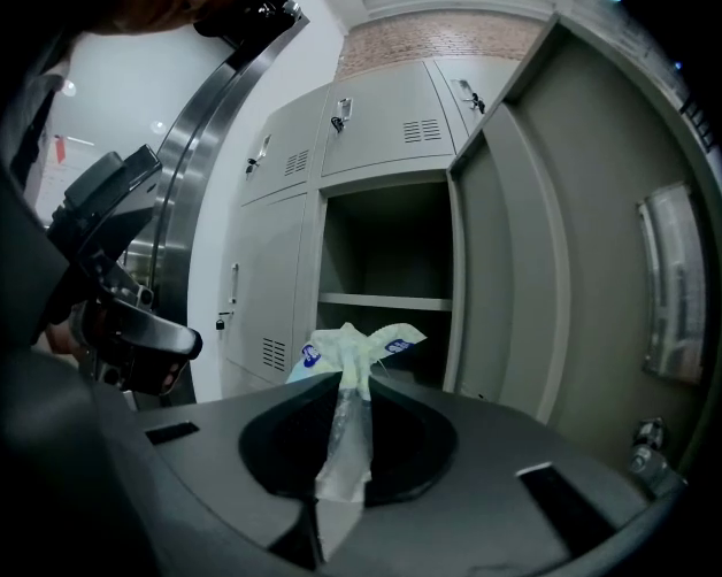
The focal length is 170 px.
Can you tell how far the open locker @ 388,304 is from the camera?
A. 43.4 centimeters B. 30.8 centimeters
B.

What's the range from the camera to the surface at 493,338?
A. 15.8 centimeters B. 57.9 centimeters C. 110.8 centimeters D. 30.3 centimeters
A.

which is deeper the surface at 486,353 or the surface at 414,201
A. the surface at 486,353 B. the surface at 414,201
B.

